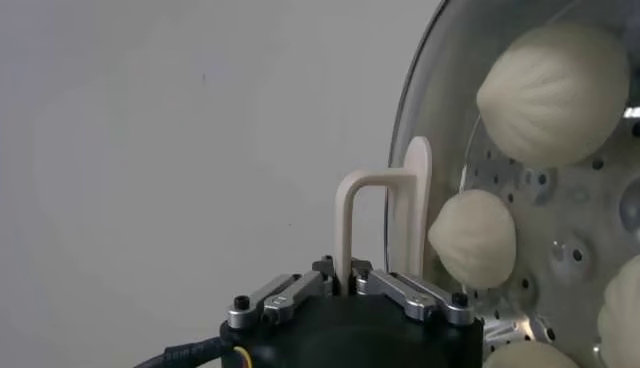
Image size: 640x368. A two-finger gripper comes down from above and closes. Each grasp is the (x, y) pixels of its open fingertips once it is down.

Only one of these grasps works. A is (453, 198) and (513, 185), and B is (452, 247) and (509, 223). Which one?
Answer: B

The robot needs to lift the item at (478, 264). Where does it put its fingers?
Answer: [[458, 190], [480, 297]]

